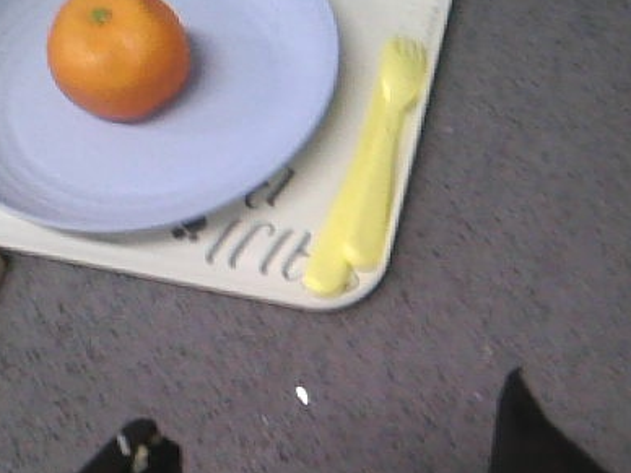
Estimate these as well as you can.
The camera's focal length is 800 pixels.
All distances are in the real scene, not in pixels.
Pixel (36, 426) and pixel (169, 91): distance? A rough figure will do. Approximately 18 cm.
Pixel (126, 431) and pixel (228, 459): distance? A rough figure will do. Approximately 27 cm.
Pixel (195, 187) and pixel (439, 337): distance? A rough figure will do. Approximately 15 cm.
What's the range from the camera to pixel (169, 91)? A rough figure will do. It's about 43 cm away.
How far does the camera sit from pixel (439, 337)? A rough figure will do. I'd estimate 39 cm.
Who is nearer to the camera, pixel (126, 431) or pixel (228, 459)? It looks like pixel (126, 431) is nearer.
